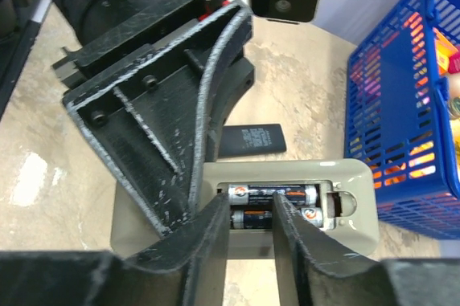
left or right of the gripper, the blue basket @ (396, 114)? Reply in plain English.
To grasp the blue basket @ (396, 114), the jaws have to slide right.

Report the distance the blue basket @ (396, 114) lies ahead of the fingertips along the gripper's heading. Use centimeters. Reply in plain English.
The approach-axis offset between the TCP and the blue basket @ (396, 114) is 25.4 cm.

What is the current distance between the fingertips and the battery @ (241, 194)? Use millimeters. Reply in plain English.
The battery @ (241, 194) is located 4 mm from the end effector's fingertips.

